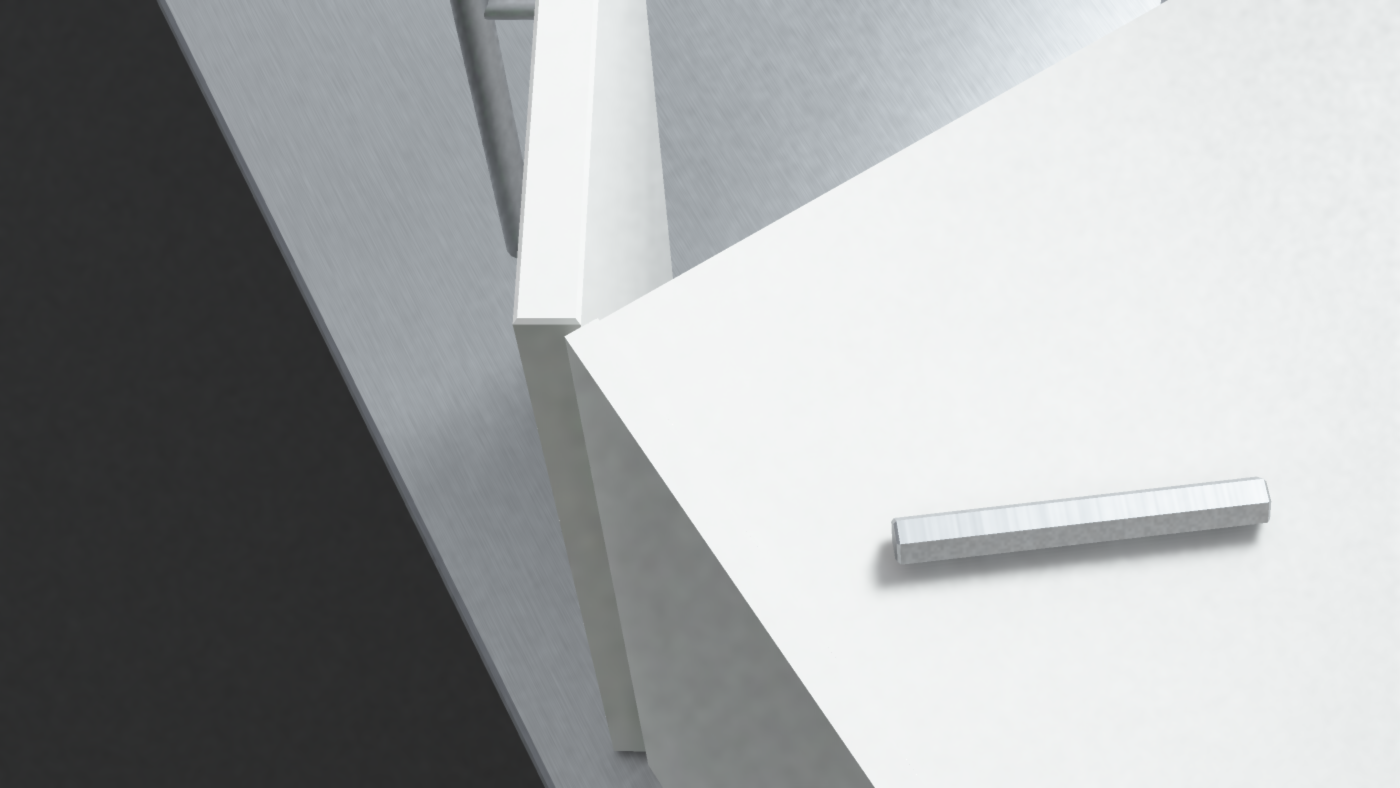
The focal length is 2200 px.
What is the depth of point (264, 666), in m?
1.39
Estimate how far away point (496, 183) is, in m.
0.67
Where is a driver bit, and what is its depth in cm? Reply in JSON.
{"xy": [1080, 520], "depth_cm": 41.5}
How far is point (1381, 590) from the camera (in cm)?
41.5
